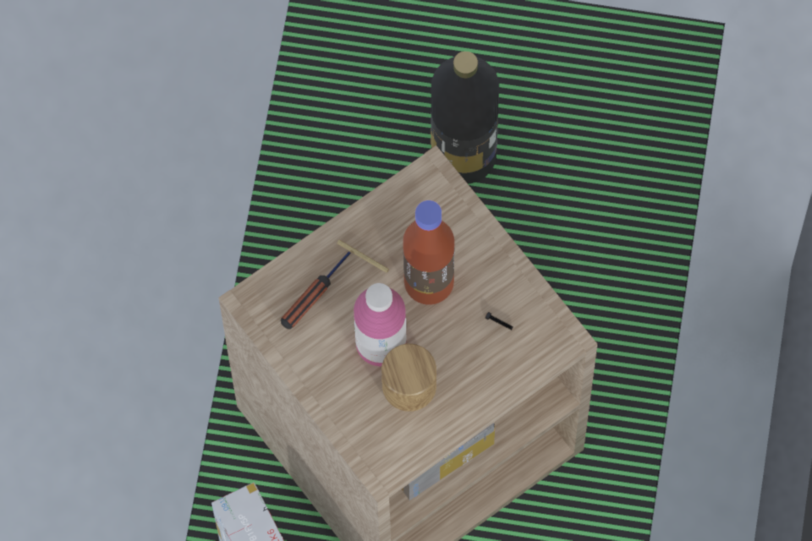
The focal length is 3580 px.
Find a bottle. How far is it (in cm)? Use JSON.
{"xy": [379, 323], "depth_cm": 413.6}
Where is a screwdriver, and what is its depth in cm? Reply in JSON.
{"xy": [309, 297], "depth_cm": 426.9}
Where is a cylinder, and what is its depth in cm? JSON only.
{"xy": [408, 377], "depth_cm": 418.7}
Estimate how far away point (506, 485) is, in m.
4.63
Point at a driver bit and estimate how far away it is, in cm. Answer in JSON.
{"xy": [363, 256], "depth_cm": 430.0}
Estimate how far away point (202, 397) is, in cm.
566.9
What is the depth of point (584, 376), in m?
4.35
